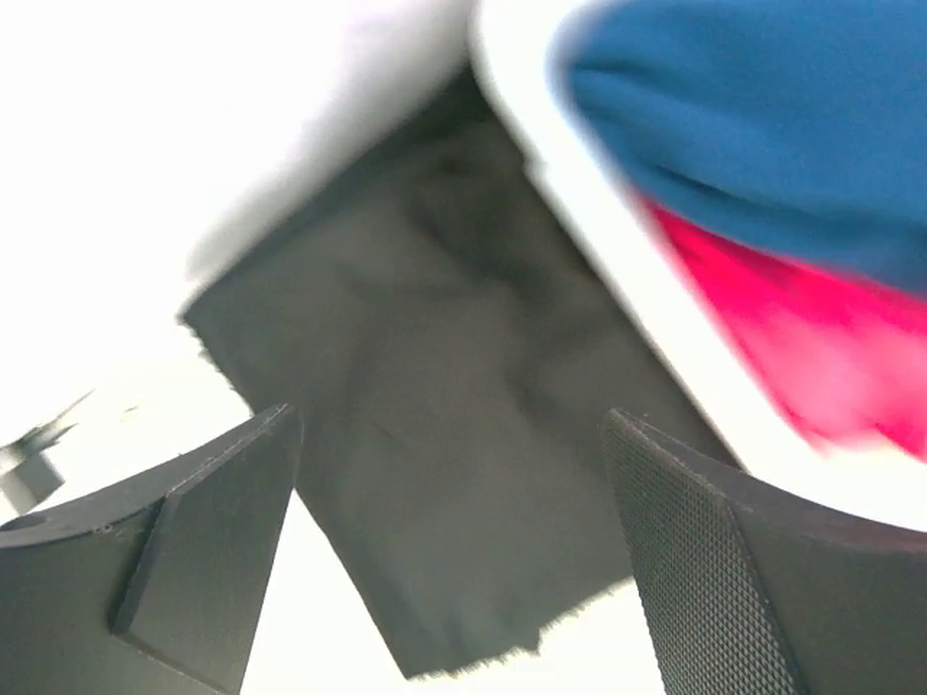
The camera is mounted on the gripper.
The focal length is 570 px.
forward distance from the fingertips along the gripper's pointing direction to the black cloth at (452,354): 4 in.
